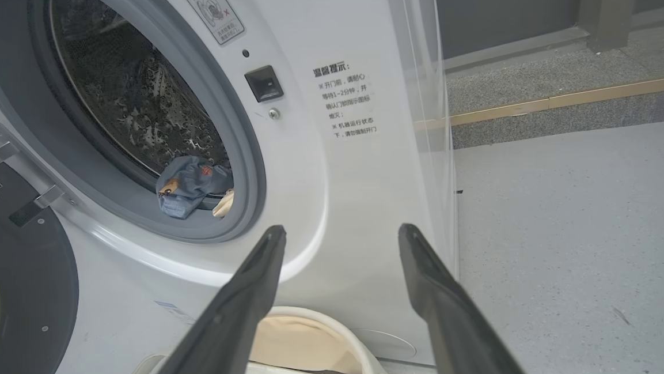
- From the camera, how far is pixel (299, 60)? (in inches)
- 7.2in.
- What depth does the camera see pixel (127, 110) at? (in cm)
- 59.8cm.
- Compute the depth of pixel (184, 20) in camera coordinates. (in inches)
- 8.4in, roughly.
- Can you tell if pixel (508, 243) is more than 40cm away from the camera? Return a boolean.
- True
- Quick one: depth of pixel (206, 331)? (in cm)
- Maybe 6.6cm.
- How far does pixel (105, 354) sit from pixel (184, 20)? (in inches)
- They're about 38.0in apart.
